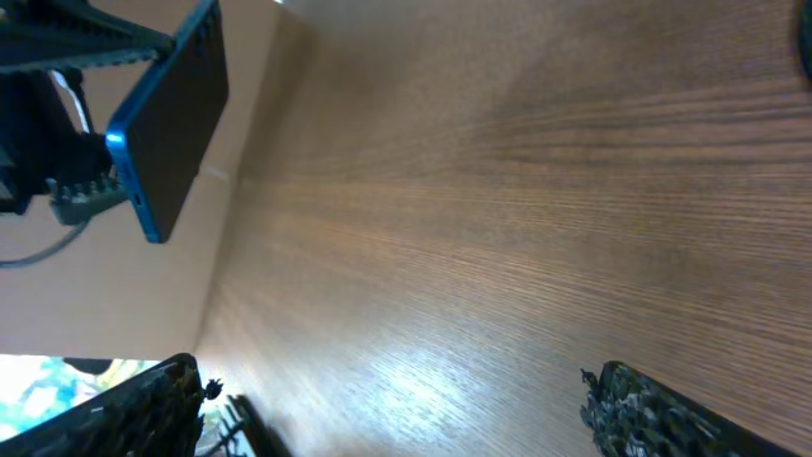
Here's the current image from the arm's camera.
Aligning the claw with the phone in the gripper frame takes 12 cm to the left and 4 cm up.
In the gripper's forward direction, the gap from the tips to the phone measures 13 cm.
